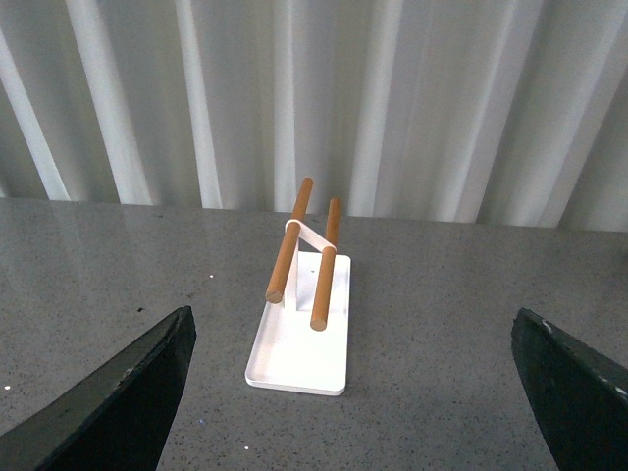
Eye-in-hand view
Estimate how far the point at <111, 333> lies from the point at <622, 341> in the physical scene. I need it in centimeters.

62.8 cm

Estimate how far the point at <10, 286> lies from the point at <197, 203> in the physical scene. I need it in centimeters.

34.4 cm

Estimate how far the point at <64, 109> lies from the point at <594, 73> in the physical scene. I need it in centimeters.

85.6 cm

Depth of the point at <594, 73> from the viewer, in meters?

0.563 m

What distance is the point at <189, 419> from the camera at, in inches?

14.7 in

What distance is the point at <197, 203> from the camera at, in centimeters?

79.2 cm

